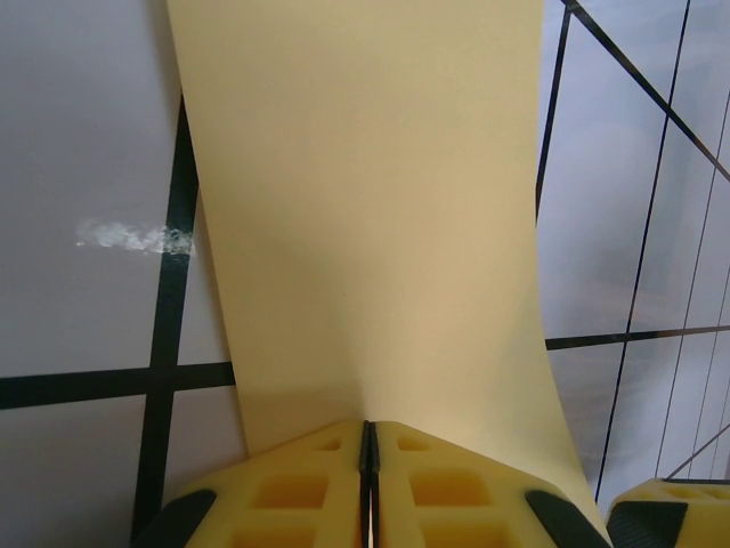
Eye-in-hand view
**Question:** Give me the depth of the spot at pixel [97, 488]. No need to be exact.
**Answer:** approximately 6 centimetres

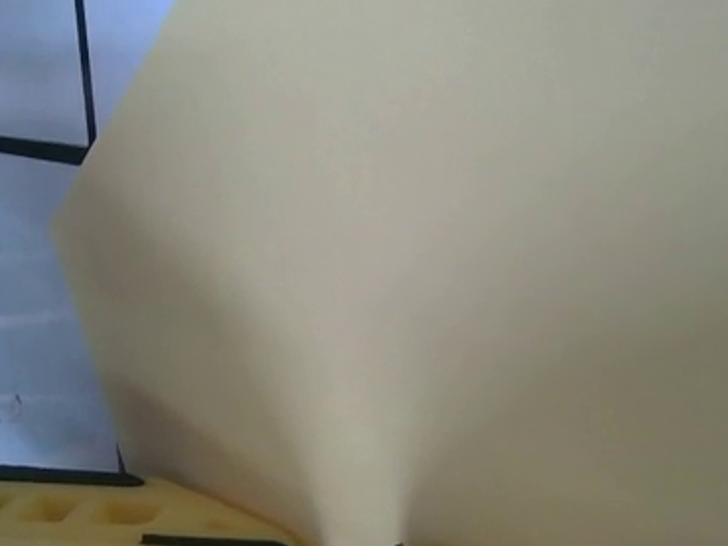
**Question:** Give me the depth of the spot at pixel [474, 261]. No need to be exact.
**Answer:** approximately 8 centimetres

